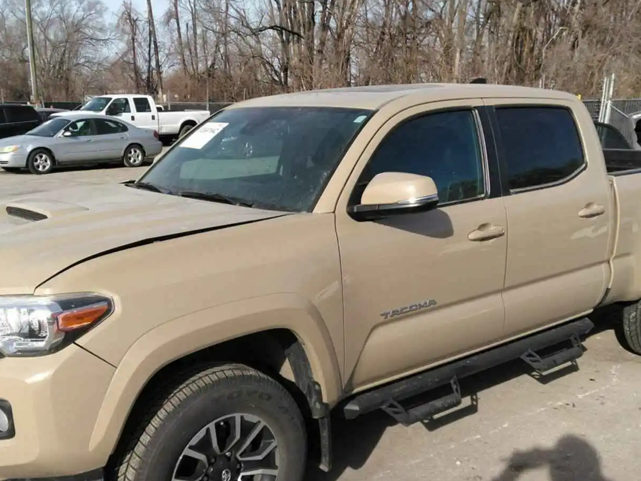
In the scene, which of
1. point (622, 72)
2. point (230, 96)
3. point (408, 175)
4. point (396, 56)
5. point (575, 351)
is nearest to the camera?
point (408, 175)

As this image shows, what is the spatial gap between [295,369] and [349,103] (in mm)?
1463

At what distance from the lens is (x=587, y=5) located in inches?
959

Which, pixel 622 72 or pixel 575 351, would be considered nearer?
pixel 575 351

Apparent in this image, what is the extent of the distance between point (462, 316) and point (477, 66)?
60.4 ft

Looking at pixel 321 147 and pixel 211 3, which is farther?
pixel 211 3

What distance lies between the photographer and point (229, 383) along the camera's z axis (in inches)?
112

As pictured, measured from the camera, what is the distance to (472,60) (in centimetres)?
2094

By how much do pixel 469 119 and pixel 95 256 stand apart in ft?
7.29

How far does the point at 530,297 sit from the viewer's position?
4152 mm

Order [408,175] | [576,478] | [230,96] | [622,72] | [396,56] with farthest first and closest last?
1. [230,96]
2. [622,72]
3. [396,56]
4. [576,478]
5. [408,175]

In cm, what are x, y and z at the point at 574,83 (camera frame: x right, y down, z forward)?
(778, -478, 2289)

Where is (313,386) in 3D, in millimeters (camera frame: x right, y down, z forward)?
(-30, 628, 3104)

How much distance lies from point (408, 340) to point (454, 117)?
1.24 meters

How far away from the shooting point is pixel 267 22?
81.1 ft

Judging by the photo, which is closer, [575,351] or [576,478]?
[576,478]

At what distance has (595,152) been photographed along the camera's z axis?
4.63 m

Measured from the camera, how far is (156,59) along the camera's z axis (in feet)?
153

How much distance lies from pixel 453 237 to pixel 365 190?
2.11 feet

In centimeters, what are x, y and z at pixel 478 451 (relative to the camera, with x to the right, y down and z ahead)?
(88, 117, 401)

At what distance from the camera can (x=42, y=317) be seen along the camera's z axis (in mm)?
2485

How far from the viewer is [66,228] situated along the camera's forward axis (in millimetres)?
3006

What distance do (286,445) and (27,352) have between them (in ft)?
3.81
